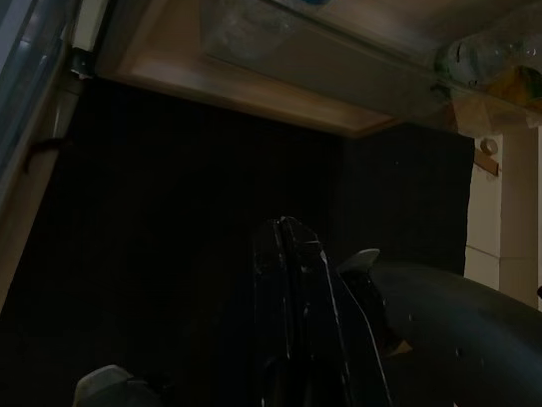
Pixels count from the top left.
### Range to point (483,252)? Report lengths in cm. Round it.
Its depth is about 102 cm.

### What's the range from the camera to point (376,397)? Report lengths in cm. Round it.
It's 6 cm away.

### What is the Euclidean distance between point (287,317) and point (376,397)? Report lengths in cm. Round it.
Straight line: 2 cm.

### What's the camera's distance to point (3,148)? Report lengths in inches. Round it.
14 in from the camera.

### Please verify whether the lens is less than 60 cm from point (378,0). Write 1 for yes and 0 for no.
1

